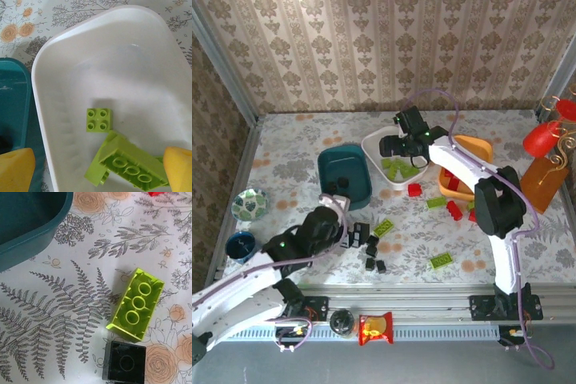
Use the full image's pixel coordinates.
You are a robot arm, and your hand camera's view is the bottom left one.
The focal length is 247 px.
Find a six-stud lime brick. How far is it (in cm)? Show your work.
Position in the image: (136, 304)
Edges: (122, 336), (153, 275)
Size in the image = sqrt((153 - 122)^2 + (336 - 275)^2) = 68 px
Actual size ≈ 6.7 cm
Distance from the camera = focal length * actual size / size in the image = 247 * 6.7 / 68 = 24.3 cm
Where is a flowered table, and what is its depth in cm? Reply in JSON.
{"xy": [43, 311], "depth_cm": 22.8}
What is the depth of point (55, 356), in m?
0.21
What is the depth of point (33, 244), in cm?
20.4
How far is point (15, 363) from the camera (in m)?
0.21
